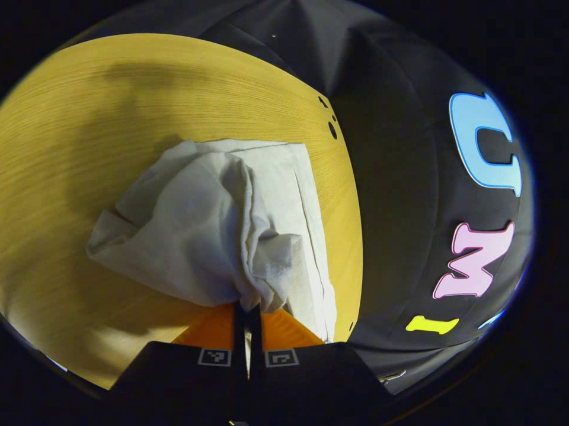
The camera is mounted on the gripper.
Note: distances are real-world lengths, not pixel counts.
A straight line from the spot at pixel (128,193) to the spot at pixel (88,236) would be 0.04 m long.
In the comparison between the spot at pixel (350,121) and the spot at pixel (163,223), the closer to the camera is the spot at pixel (163,223).
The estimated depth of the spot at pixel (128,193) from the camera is 0.08 m.
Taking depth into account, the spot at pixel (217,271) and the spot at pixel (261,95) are 0.21 m apart.
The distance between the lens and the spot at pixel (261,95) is 0.18 m.
